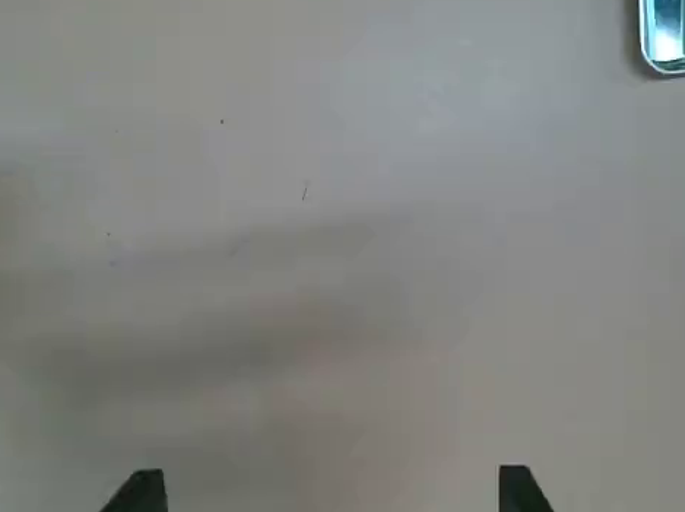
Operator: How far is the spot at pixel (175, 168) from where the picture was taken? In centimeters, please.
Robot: 53.6 cm
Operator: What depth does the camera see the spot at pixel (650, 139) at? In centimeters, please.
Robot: 50.2 cm
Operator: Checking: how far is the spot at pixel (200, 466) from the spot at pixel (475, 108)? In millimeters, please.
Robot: 447 mm
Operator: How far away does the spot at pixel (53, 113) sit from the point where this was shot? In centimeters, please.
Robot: 53.5 cm
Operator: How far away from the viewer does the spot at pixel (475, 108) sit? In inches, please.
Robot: 20.0 in
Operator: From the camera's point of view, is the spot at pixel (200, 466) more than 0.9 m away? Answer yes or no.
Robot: no
